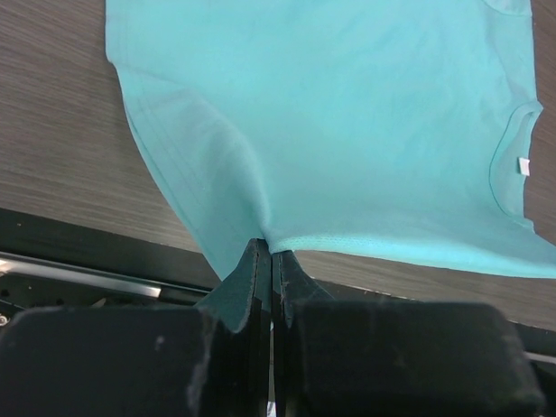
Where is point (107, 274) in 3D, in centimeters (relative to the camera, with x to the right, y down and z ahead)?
(-15.6, 6.1, 32.4)

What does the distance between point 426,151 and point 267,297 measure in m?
0.412

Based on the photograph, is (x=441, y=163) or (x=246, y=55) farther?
(x=441, y=163)

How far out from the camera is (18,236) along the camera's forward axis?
0.304 metres

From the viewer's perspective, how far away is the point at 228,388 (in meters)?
0.048

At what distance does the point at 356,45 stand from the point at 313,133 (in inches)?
4.52

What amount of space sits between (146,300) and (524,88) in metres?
0.578

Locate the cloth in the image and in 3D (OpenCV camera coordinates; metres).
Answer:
(331, 106), at (0.058, -0.110, 0.383)

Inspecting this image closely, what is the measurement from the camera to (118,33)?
12.06 inches

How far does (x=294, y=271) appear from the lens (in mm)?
105

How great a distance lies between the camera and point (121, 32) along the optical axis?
1.007ft

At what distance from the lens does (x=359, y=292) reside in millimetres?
434

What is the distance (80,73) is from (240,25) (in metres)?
0.153

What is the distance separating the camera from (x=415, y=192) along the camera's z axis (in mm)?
434

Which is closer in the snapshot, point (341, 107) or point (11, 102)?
point (11, 102)

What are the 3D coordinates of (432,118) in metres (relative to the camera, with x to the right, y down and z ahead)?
(0.196, -0.114, 0.445)

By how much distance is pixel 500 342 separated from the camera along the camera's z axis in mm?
32

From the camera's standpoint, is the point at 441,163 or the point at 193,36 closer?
the point at 193,36
